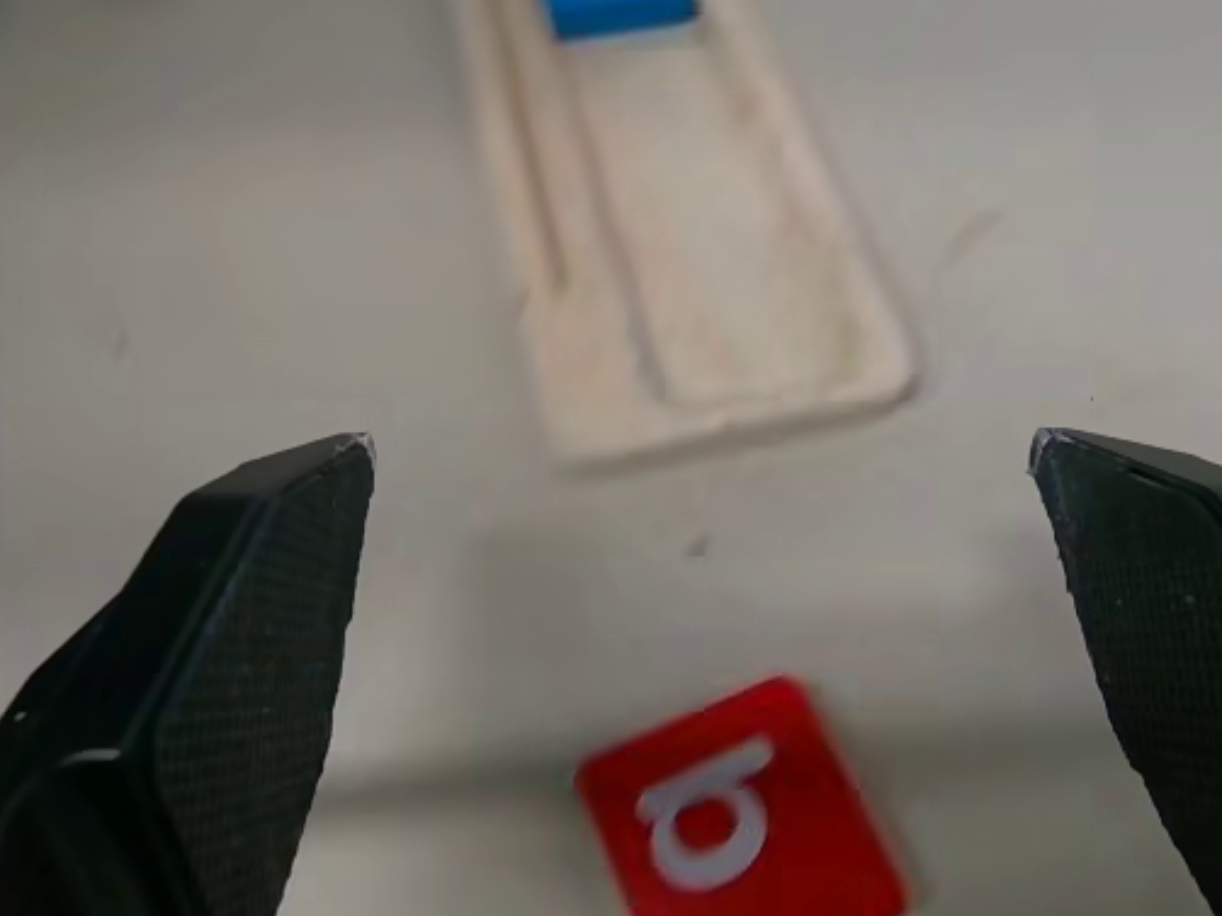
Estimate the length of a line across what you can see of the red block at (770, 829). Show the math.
Actual size ~ 3.0 cm
Opposite edges: (625, 893), (856, 792)
Apparent size = sqrt((856 - 625)**2 + (893 - 792)**2) = 252 px
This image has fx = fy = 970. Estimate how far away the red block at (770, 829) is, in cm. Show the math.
Depth = focal length * actual size / apparent size = 970 * 3.0 / 252 = 11.5 cm
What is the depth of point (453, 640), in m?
0.12
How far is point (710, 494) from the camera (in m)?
0.14
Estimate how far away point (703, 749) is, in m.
0.12
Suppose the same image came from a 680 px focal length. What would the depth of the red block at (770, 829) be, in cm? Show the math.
Depth = focal length * actual size / apparent size = 680 * 3.0 / 252 = 8.1 cm
